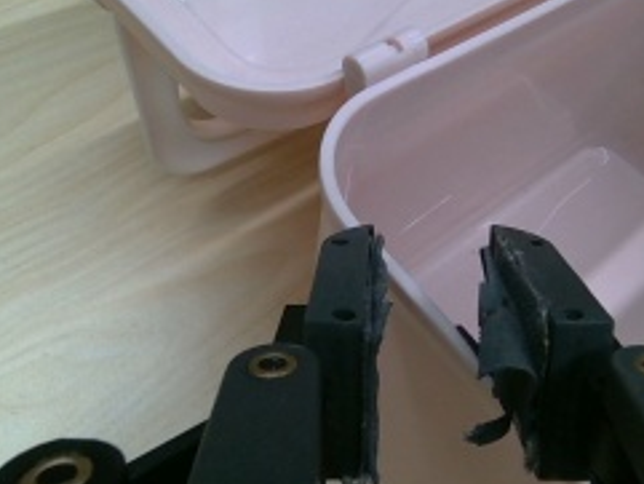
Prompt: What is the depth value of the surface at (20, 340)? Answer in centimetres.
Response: 22.3 centimetres

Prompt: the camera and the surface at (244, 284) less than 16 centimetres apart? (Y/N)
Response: N

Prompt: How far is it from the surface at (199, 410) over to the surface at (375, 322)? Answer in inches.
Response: 5.9 inches

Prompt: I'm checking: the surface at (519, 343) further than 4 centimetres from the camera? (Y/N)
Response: Y

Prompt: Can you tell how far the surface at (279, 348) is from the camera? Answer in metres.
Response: 0.074 metres

